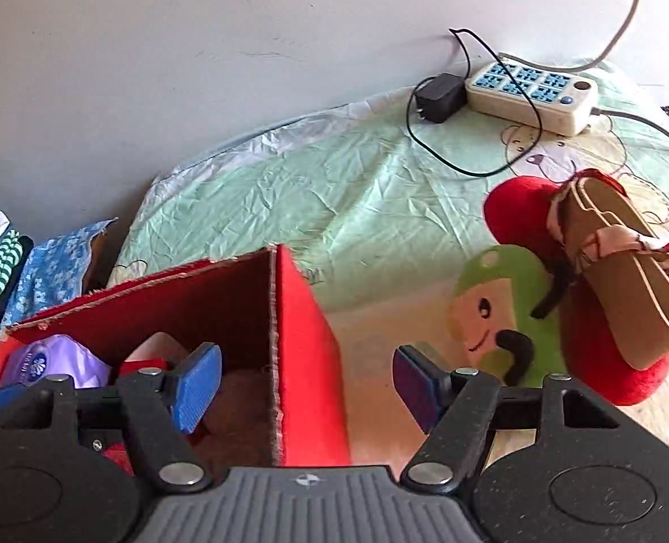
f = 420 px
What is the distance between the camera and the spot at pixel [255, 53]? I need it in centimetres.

Around 51.4 centimetres.

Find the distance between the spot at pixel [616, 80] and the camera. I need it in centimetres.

Around 43.5 centimetres.

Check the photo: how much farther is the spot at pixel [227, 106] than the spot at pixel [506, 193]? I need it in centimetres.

Around 27.3 centimetres.

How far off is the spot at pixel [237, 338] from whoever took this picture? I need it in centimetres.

Around 32.2 centimetres.

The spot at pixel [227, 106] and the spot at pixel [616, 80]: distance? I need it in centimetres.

Around 55.9 centimetres.

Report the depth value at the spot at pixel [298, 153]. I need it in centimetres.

Around 54.9 centimetres.

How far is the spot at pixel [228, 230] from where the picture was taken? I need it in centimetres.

Around 48.8 centimetres.

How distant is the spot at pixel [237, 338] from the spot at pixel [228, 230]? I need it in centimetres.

Around 20.0 centimetres.

